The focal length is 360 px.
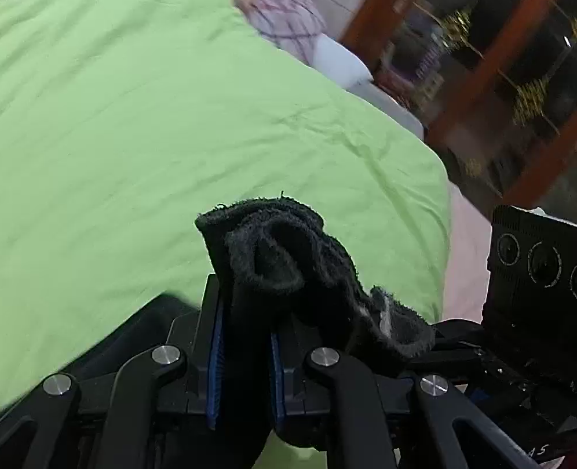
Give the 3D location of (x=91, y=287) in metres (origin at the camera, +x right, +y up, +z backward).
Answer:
(-0.141, -0.042, -0.230)

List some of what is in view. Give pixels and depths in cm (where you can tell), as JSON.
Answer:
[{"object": "green bedsheet", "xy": [50, 130], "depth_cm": 27.1}, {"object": "black pants", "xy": [288, 264]}]

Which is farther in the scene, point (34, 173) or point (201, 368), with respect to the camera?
point (34, 173)

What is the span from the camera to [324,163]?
18.22 inches

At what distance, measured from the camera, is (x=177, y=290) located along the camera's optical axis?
26.7cm

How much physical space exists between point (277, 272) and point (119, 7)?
532mm

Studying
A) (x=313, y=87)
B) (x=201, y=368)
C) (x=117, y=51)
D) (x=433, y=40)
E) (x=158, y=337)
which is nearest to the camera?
(x=201, y=368)

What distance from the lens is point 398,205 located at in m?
0.489

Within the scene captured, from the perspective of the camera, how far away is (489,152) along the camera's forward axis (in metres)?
2.152

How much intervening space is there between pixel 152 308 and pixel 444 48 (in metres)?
2.280

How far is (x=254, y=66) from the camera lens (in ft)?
1.743

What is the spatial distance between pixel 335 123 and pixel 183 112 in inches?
9.85

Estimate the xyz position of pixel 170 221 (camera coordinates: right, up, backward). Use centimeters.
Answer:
(-10.1, 1.0, -29.7)

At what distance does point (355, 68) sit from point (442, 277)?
1.279 m

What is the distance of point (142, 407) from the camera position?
0.062m

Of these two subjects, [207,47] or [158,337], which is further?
[207,47]

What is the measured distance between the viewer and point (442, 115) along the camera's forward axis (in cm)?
212.3

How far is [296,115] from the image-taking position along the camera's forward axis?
0.501 m
